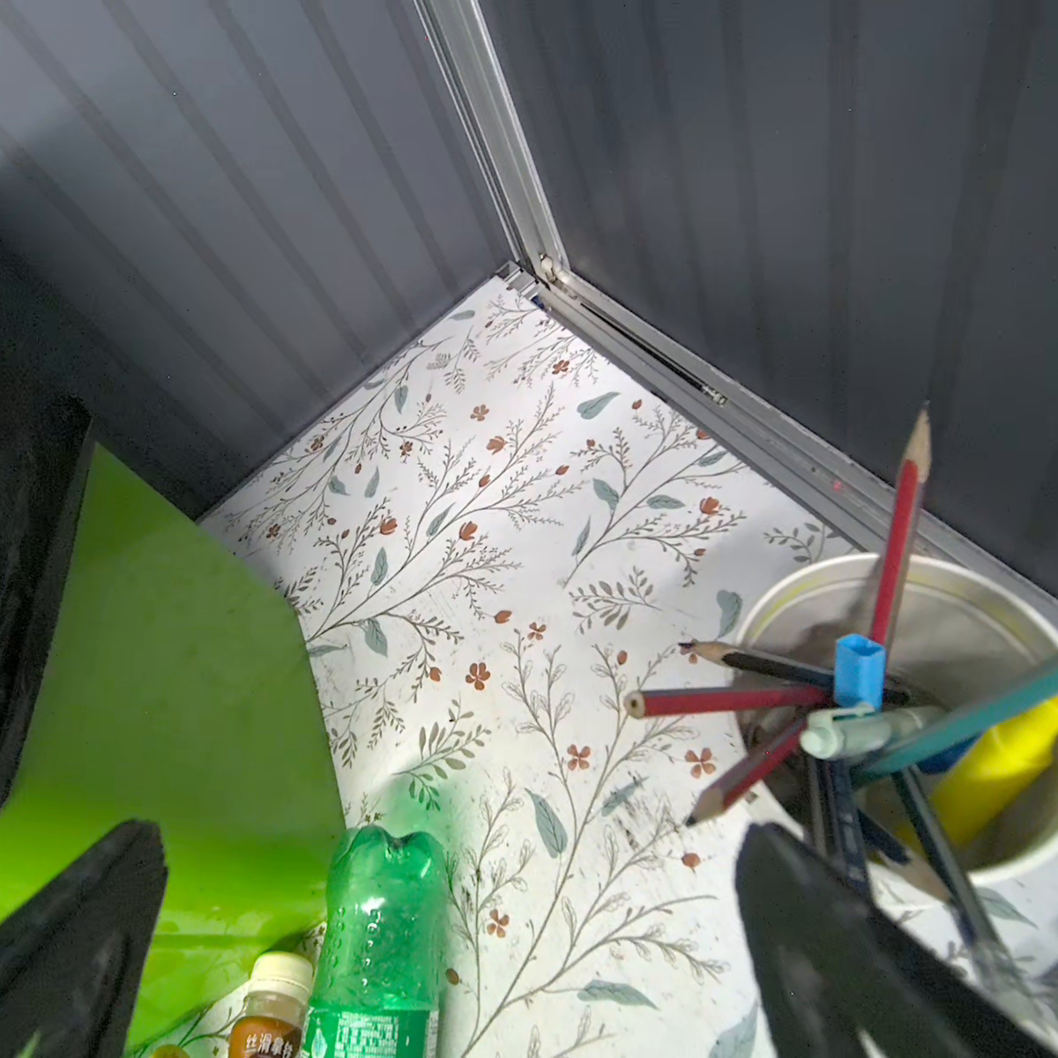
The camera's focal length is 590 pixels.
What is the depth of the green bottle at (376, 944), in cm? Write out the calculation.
Physical span ~ 5.7 cm
Edges: (324, 940), (444, 950)
Apparent span = sqrt((444 - 324)**2 + (950 - 940)**2) = 120 px
Depth = focal length * physical span / apparent span = 590 * 5.7 / 120 = 28.0 cm
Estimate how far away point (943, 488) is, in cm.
32.0
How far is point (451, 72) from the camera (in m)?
0.486
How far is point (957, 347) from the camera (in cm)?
25.5
